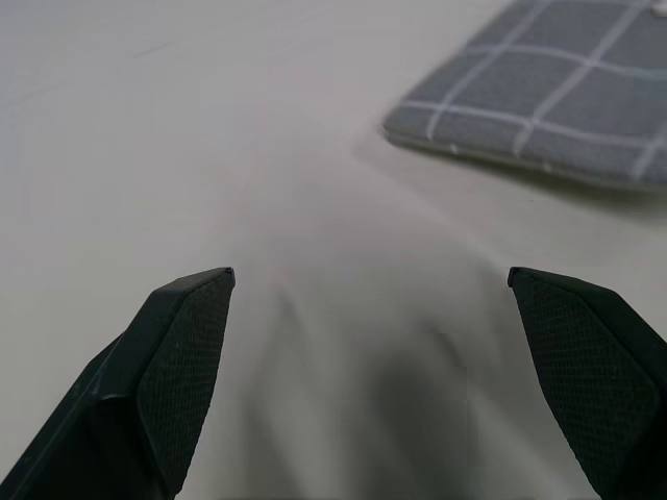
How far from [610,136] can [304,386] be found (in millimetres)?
132

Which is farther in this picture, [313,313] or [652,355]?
[313,313]

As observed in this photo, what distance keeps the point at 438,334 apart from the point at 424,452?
0.032m

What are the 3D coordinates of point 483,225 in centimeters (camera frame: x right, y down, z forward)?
(5.2, -0.9, 14.2)

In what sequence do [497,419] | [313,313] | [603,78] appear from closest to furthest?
[497,419], [313,313], [603,78]

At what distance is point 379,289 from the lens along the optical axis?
0.132 metres

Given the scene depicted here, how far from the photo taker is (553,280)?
8.5 cm

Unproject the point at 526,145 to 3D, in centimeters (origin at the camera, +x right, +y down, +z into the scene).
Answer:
(6.9, -3.8, 14.6)

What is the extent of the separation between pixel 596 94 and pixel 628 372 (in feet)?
0.444

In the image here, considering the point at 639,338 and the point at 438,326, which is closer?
the point at 639,338

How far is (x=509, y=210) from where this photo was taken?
0.473 ft

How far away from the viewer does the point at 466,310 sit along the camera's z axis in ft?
0.403

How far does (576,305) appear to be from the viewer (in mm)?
75

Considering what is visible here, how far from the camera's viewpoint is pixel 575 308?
7.5 cm

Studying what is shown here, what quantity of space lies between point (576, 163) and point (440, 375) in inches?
3.34

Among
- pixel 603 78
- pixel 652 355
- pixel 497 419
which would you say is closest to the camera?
pixel 652 355

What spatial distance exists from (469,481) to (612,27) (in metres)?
0.200

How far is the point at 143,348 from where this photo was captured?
6.3 centimetres

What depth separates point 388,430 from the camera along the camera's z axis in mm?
110

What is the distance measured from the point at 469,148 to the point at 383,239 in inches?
2.01

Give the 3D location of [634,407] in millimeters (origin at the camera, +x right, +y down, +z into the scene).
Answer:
(45, 24, 61)

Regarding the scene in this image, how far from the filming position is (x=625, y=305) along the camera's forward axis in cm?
7.1
